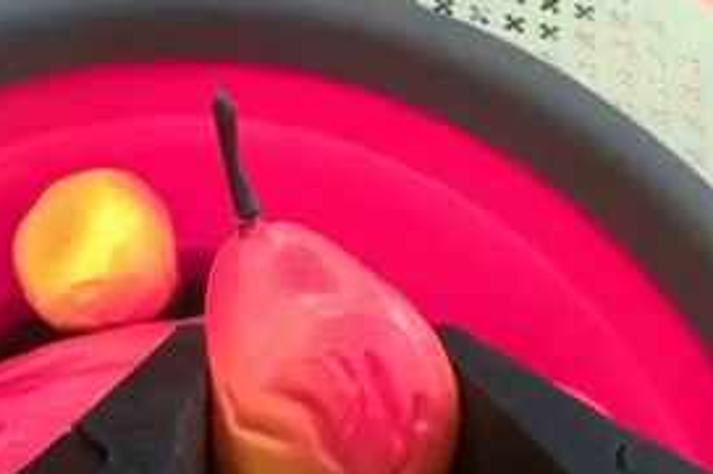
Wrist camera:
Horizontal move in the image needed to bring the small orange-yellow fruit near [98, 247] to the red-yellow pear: right.
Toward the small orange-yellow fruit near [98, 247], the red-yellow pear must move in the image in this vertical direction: up.
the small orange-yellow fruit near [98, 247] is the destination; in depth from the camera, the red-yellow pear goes farther
